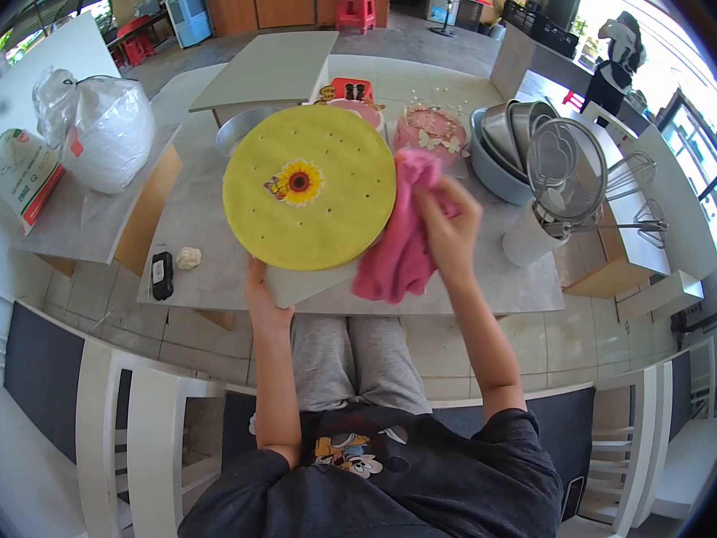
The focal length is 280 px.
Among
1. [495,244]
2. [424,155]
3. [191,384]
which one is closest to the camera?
[424,155]

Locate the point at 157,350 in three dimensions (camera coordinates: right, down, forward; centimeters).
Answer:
(-79.8, 32.2, 85.0)

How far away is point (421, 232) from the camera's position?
10.92 inches

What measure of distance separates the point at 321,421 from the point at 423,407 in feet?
0.691

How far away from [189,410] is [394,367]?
2.461 feet

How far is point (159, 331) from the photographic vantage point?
877mm

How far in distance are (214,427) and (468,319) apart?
37.75 inches

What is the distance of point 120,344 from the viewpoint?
2.679ft

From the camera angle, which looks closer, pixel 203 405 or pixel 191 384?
pixel 191 384

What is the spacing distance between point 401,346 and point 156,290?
1.688ft

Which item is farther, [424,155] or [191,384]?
[191,384]

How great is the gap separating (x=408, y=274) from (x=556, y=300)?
50.0cm

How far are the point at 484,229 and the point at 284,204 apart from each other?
1.648 feet

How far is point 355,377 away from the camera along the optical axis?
1.774ft

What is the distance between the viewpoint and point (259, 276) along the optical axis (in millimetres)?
324

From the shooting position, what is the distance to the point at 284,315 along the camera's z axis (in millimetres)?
336

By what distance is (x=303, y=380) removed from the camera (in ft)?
1.555

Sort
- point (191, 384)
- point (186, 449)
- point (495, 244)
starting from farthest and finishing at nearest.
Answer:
point (186, 449) > point (495, 244) > point (191, 384)

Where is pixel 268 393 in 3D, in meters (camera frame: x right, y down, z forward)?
(-0.117, 0.164, 0.324)

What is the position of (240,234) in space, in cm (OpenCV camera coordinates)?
(-11.8, -3.6, 26.0)

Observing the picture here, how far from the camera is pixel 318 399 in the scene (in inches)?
18.03

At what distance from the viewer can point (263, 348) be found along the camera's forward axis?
324 millimetres
